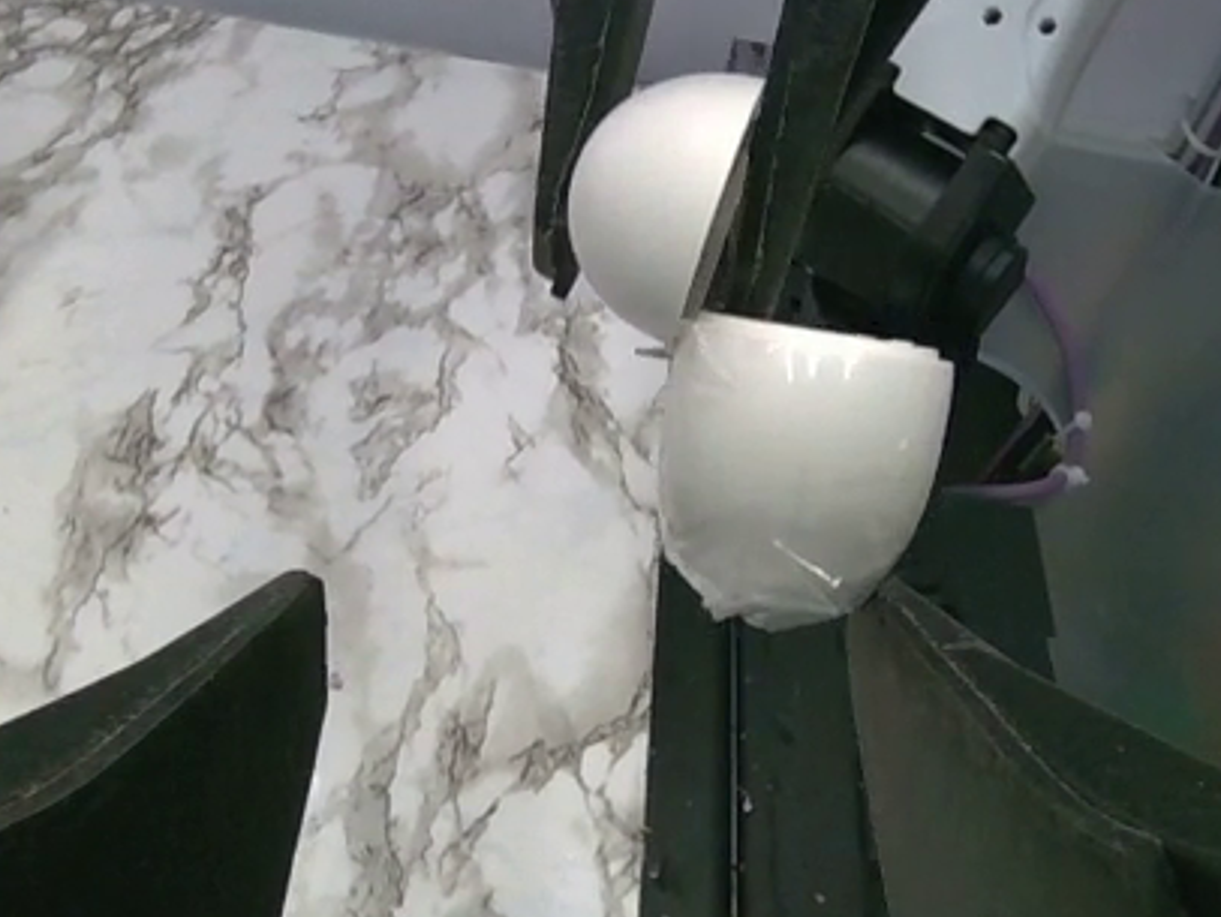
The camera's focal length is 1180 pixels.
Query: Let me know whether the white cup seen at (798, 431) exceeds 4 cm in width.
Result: No.
